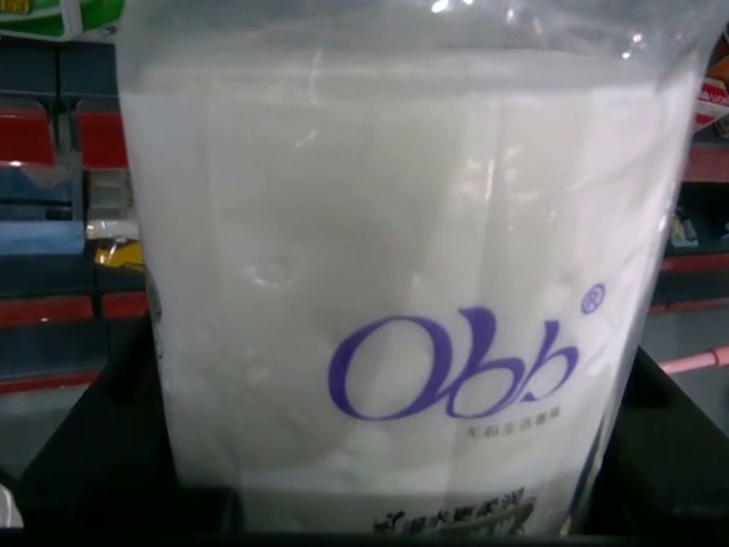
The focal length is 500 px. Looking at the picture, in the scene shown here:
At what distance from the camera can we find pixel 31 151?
0.969 feet

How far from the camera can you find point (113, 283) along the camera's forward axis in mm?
656

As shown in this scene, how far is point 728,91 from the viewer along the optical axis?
57.5 centimetres

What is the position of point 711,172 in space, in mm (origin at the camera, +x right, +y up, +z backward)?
(391, 114, -597)

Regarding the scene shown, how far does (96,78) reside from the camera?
0.30m

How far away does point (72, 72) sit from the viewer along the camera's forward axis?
0.960 ft

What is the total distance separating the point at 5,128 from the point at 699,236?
51.93 inches

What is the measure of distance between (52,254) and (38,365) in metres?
0.41

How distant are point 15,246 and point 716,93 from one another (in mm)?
811

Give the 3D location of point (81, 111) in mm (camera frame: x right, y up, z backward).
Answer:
(-172, 98, -288)

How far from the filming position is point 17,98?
0.906ft

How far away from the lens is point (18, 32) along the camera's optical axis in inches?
10.57

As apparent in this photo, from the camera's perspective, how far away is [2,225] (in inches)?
22.71

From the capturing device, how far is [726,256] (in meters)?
1.21

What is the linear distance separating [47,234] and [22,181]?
0.07m

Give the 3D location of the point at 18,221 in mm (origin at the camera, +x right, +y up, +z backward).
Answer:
(-430, 65, -585)
